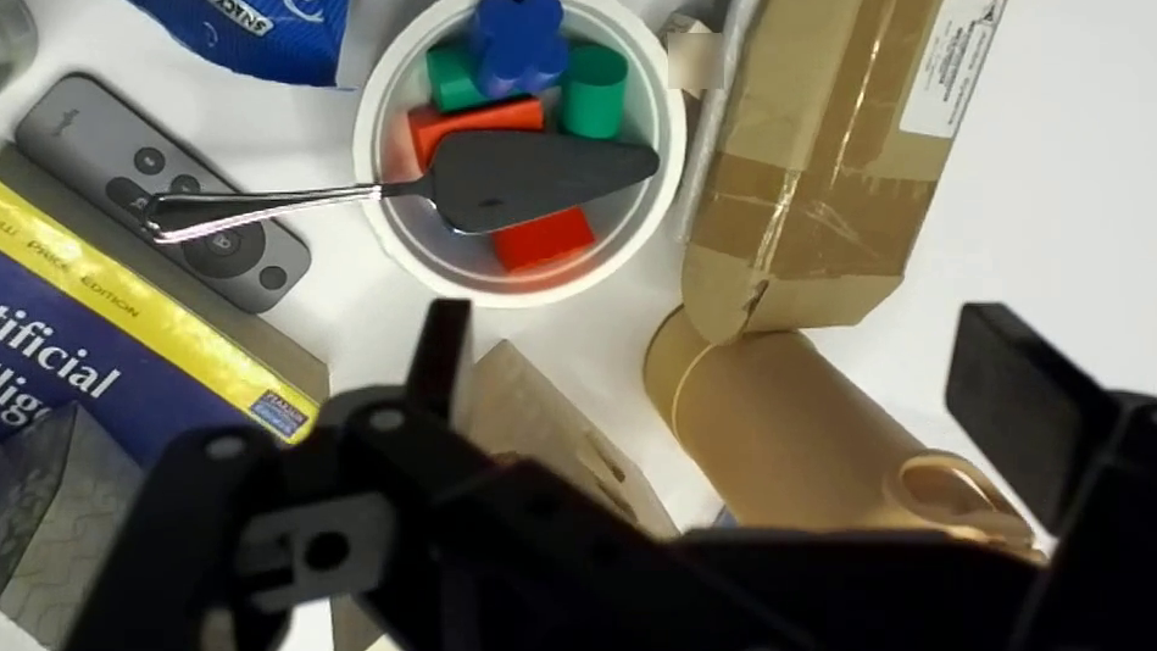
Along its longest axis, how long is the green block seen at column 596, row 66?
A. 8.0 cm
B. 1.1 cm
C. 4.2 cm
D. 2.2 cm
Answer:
C
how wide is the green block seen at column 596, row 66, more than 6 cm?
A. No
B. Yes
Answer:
A
